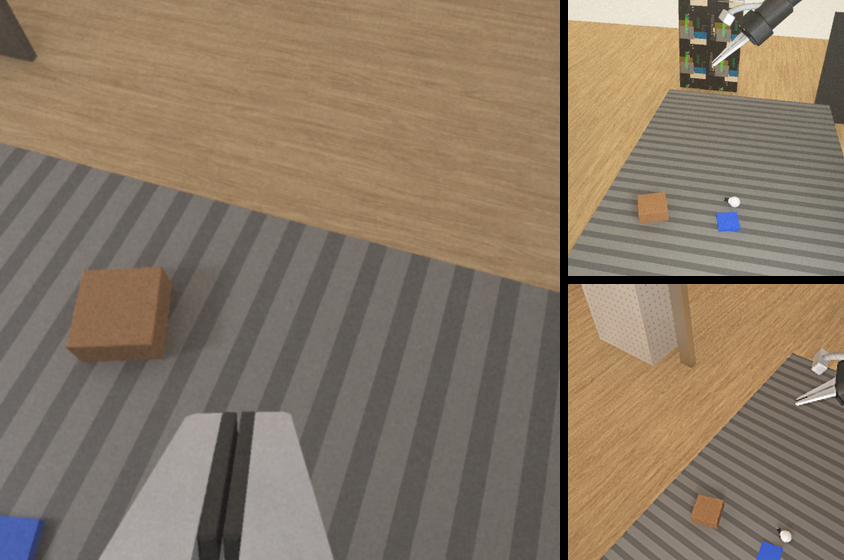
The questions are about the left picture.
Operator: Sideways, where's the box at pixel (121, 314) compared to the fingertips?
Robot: About 12.8 cm left, I think.
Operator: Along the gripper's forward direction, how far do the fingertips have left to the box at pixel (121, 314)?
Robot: Around 31.8 cm forward.
